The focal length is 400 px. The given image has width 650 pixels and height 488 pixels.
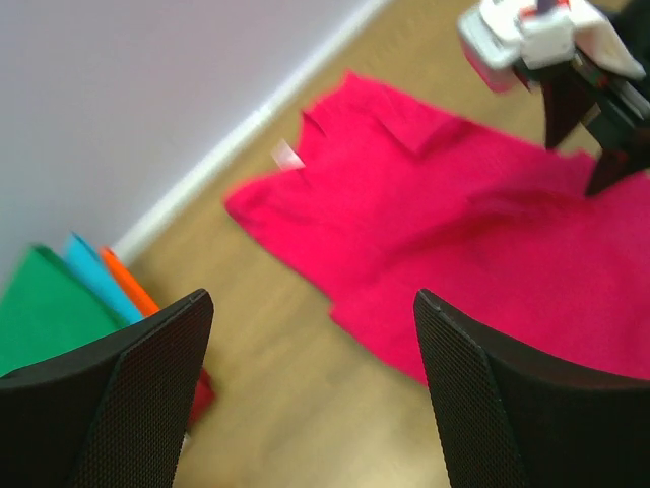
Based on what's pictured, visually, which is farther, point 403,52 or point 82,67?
point 403,52

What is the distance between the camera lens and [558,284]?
322mm

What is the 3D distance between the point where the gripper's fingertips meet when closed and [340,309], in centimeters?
21.1

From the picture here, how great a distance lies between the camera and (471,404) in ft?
0.303

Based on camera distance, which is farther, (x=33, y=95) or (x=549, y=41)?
(x=33, y=95)

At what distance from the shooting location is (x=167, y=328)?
0.360ft

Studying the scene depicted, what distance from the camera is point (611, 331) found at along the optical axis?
293 millimetres

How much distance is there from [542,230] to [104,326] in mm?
403

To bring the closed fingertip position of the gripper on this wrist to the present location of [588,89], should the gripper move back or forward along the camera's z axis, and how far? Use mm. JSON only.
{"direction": "forward", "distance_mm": 57}

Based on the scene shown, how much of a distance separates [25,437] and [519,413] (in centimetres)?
8.0

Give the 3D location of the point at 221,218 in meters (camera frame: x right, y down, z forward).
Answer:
(-0.129, -0.038, 0.487)

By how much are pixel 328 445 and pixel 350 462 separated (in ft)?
0.076

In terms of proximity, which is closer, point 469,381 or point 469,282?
point 469,381

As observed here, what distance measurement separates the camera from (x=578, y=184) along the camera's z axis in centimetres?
34.9

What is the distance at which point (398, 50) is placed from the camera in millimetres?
501

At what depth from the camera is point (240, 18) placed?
468 mm

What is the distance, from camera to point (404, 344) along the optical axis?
0.335 metres

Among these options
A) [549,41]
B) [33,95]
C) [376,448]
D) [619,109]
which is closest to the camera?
[549,41]

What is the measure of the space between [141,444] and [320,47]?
56.4cm

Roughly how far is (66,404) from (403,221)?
345 millimetres

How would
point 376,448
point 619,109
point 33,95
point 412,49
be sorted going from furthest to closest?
point 412,49
point 33,95
point 376,448
point 619,109

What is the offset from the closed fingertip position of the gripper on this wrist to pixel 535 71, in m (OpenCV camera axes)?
(0.102, -0.100, 0.032)

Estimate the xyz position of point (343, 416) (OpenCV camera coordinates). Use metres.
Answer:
(0.014, 0.146, 0.346)

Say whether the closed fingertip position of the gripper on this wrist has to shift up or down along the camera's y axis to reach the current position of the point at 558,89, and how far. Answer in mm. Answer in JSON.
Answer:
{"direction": "up", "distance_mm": 125}

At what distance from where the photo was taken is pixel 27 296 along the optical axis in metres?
0.398

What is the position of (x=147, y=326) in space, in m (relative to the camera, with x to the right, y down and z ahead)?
(-0.048, 0.021, 0.105)

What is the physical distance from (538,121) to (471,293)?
197mm
